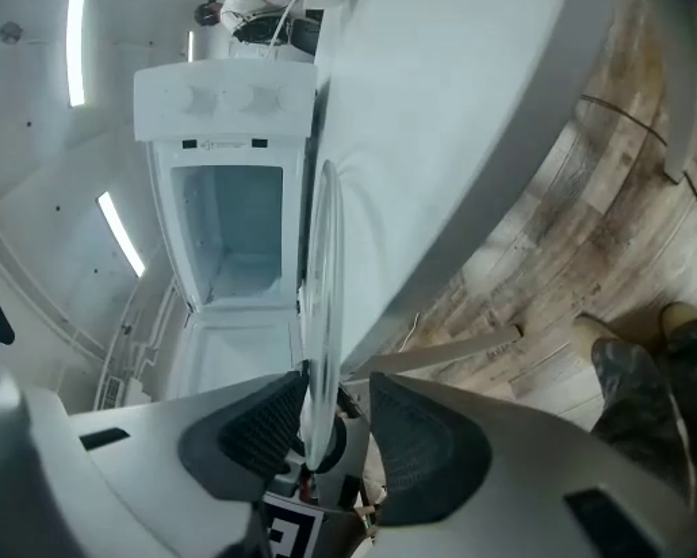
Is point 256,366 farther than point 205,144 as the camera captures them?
Yes

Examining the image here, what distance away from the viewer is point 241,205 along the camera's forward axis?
505 millimetres

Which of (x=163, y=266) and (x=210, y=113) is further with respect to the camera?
(x=163, y=266)

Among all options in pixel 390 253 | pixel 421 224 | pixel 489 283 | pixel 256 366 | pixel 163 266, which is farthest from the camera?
pixel 163 266

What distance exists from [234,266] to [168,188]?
0.314 m

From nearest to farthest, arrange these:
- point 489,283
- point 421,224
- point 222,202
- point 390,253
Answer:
point 421,224
point 390,253
point 222,202
point 489,283

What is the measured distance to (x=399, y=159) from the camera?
0.276 ft

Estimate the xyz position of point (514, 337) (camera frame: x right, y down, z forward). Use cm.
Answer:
(58.8, 20.6, 60.5)

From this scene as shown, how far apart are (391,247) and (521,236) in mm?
795

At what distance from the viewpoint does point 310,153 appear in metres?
0.301

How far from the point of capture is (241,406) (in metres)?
0.065

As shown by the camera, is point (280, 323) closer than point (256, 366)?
No

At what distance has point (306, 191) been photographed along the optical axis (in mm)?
324

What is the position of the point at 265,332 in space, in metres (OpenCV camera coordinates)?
(-0.164, 0.107, 0.383)

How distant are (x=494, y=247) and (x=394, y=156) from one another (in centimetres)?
84.1

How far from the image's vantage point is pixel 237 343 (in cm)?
35.3

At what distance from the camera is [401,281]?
0.087 m

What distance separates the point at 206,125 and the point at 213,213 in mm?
333

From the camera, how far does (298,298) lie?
46.4cm

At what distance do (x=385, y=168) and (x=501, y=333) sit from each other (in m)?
0.742

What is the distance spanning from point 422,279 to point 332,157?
0.585 feet

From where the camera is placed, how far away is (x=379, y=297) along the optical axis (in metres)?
0.108

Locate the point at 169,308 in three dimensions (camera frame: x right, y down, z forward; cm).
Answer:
(-312.1, 51.9, 285.6)
